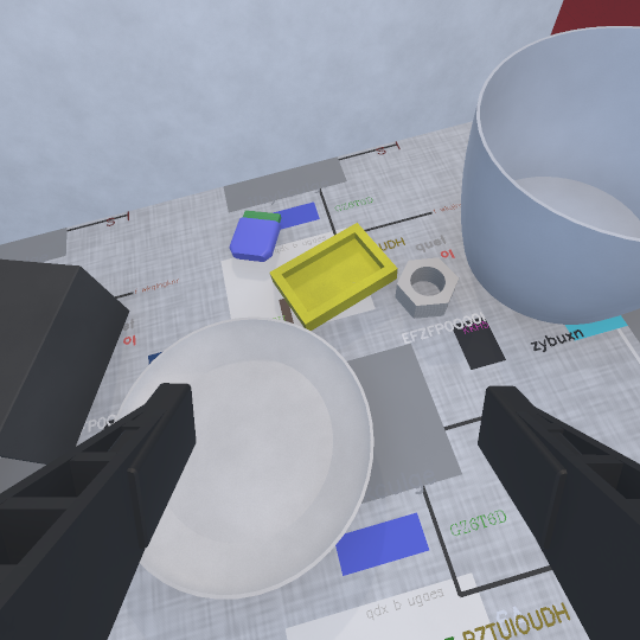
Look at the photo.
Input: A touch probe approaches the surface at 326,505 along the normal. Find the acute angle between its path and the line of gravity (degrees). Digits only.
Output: 26
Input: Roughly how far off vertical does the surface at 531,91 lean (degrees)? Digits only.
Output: 5
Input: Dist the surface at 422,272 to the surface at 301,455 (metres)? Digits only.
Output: 0.16
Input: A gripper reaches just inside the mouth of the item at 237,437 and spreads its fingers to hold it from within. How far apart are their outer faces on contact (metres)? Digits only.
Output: 0.17
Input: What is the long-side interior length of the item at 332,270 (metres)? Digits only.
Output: 0.07
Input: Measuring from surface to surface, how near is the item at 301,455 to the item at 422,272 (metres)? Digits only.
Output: 0.06
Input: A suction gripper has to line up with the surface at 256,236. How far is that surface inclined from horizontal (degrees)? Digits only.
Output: 0
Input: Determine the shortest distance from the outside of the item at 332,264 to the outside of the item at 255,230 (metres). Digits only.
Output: 0.02
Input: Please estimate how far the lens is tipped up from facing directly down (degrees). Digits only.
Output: 27
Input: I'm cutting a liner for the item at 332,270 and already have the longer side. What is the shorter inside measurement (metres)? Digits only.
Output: 0.04
